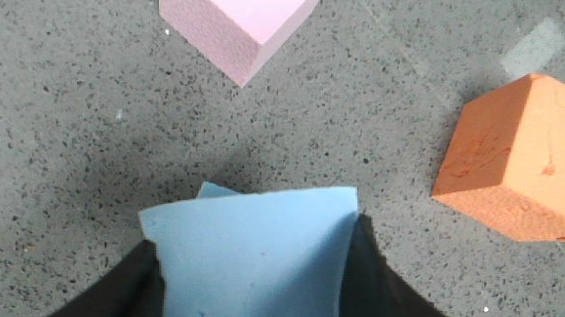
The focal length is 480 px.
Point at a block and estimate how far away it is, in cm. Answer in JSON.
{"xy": [506, 174], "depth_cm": 21.6}
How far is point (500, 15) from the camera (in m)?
0.30
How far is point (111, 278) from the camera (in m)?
0.10
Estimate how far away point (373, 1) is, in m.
0.29
